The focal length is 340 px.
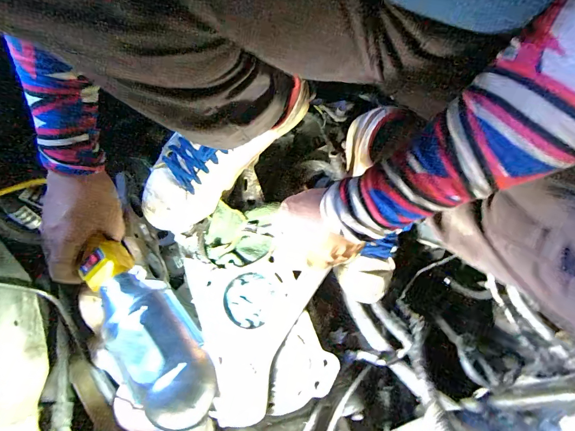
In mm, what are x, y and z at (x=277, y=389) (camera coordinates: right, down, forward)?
(-13, 223, 441)

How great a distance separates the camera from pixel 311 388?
1.454 feet

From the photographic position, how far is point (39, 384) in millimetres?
507

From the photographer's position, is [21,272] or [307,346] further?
[21,272]

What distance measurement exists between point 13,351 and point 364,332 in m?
0.529

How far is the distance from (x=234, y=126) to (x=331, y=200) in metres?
0.138

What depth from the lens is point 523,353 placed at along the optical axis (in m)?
0.568

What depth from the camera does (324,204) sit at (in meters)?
0.289

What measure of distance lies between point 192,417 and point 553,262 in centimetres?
32.6

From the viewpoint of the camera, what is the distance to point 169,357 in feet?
1.005

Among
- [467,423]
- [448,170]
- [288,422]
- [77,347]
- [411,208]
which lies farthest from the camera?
[77,347]

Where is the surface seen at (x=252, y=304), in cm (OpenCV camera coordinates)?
(-5.0, 12.6, 48.6)

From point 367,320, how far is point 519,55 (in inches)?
14.84

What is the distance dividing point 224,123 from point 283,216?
165mm

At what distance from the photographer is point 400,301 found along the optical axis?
0.533 m

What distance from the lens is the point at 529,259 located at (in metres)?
0.287

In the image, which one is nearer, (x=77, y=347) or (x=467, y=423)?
(x=467, y=423)

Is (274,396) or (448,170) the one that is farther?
(274,396)

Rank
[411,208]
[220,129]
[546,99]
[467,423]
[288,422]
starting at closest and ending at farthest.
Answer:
1. [546,99]
2. [411,208]
3. [220,129]
4. [467,423]
5. [288,422]

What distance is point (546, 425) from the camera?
0.413 meters

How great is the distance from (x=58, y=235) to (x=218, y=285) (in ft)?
0.683

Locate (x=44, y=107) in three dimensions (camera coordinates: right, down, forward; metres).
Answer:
(-0.217, -0.097, 0.290)

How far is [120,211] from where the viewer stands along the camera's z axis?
37.8 centimetres
